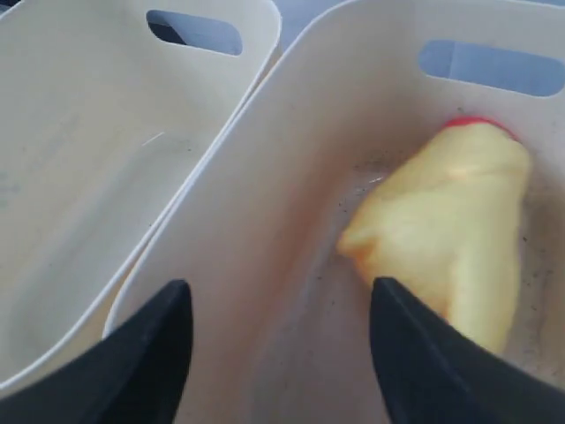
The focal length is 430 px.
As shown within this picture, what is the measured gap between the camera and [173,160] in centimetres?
37.4

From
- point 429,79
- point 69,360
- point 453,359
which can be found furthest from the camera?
point 429,79

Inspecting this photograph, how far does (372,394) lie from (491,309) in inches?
3.62

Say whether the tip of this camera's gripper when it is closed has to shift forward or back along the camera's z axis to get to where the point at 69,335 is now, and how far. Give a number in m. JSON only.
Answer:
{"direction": "forward", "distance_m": 0.023}

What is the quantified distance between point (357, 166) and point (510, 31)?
0.412 feet

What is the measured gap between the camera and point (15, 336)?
299mm

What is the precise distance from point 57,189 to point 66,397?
0.990 feet

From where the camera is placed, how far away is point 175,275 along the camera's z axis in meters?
0.168

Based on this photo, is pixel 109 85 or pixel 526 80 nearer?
pixel 526 80

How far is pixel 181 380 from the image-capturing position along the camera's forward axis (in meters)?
0.105

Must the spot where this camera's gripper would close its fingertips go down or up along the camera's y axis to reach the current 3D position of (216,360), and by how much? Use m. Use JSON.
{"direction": "down", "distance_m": 0.051}

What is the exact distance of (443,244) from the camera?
0.662 ft

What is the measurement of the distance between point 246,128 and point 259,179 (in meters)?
0.030

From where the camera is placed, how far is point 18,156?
29.6cm

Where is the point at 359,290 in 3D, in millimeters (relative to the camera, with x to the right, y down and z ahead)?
(51, 63, 283)

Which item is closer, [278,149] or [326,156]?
[278,149]

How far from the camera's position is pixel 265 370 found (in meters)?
0.262

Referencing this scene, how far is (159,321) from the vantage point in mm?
92

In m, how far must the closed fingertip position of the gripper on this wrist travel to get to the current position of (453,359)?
0.054

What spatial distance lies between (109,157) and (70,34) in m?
0.103

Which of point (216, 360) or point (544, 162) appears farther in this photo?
point (544, 162)

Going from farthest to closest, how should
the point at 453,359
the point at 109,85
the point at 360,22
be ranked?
the point at 109,85
the point at 360,22
the point at 453,359

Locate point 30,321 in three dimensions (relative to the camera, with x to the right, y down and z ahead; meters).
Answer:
(-0.174, 0.089, 0.305)

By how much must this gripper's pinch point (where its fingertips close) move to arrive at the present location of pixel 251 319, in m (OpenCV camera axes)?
(-0.016, 0.039, 0.127)

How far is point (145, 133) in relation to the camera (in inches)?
15.22

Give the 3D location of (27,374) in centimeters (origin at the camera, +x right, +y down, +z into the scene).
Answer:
(-8.0, 5.7, 13.9)

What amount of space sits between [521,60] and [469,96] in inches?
1.26
